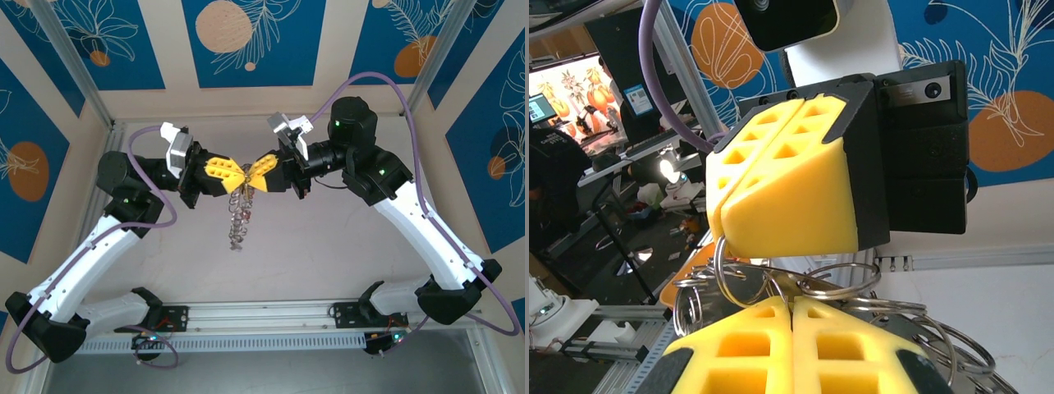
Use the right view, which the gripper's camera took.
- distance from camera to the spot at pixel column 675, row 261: 262.2 centimetres
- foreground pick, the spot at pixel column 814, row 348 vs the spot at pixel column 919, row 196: the spot at pixel column 814, row 348
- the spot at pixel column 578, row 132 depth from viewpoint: 381.7 centimetres
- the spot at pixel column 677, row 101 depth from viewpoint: 83.8 centimetres
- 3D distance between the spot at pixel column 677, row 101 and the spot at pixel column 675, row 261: 204.7 centimetres
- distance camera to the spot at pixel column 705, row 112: 73.7 centimetres
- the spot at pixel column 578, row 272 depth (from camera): 294.8 centimetres
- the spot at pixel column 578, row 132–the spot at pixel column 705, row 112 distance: 390.4 centimetres
